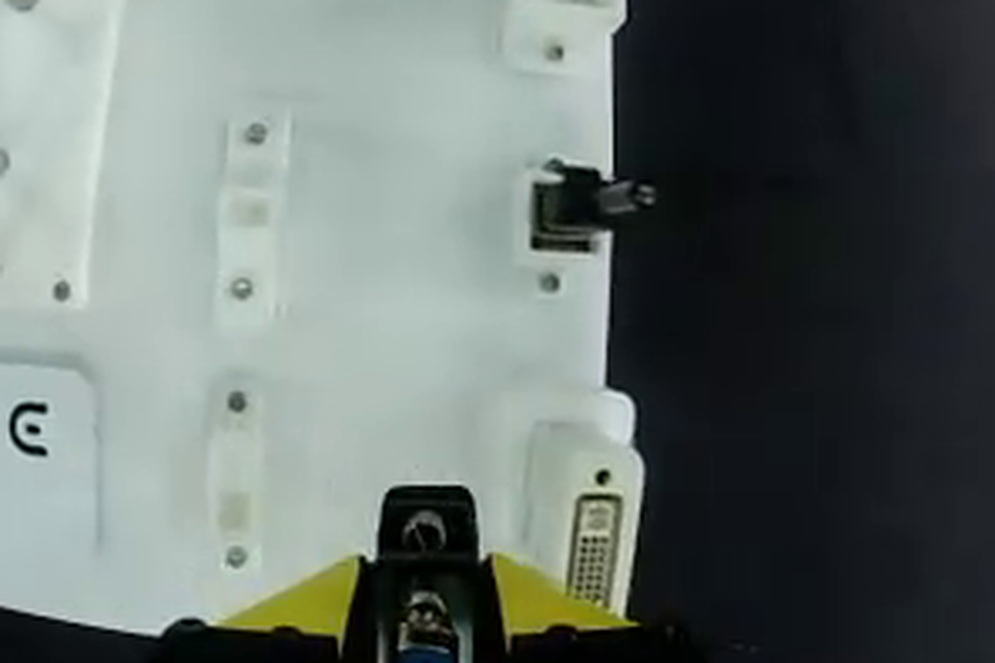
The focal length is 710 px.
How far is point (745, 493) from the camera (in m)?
0.200
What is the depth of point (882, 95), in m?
0.207
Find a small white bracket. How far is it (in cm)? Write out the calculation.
Location: (252, 172)
Edges: (244, 331), (258, 110)
Size in the image = √((258 − 244)² + (331 − 110)²) = 221 px
True size ≈ 5.8 cm
Distance = focal length × true size ÷ size in the image = 710 × 5.8 ÷ 221 = 18.6 cm
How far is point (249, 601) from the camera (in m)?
0.178
